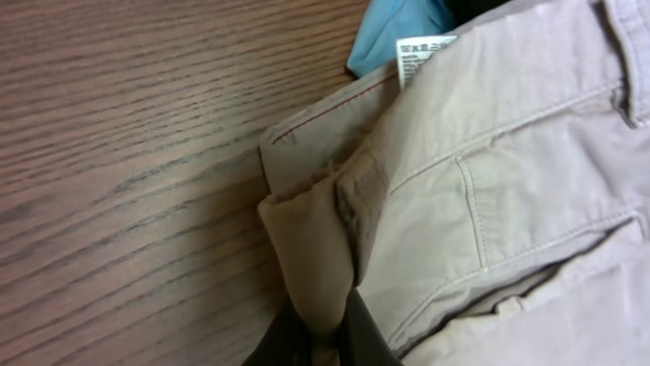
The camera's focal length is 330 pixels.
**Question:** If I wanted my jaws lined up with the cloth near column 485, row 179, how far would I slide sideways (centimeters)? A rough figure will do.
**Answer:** 8 to the right

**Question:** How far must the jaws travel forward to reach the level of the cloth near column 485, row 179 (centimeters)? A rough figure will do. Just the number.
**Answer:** 8

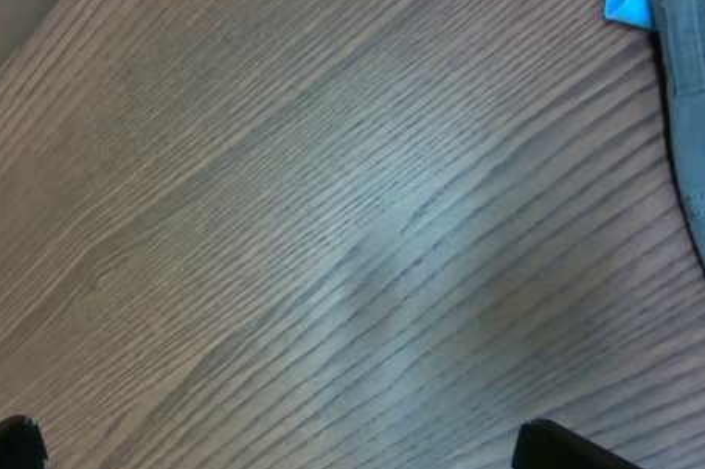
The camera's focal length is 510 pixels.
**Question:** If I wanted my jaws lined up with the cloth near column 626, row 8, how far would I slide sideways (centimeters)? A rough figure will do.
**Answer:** 16 to the right

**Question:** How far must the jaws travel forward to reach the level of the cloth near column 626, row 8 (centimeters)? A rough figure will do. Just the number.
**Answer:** 18

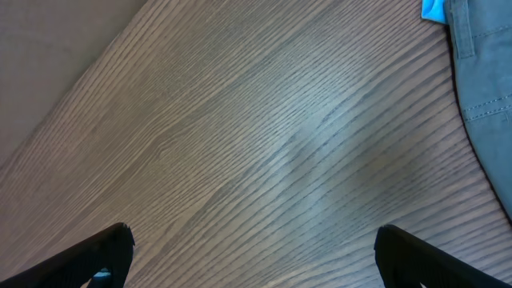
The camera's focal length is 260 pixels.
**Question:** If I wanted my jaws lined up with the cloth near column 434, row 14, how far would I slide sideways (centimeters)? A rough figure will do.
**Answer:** 16 to the right

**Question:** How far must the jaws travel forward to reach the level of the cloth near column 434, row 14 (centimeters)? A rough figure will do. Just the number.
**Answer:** 18

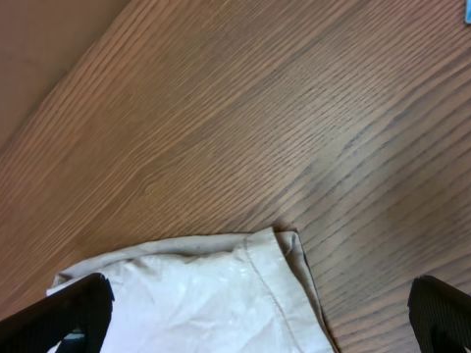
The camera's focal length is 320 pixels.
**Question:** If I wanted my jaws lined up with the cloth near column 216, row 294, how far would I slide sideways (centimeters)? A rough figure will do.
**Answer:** 4 to the left

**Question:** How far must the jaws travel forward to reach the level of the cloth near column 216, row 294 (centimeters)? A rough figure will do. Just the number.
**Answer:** 16

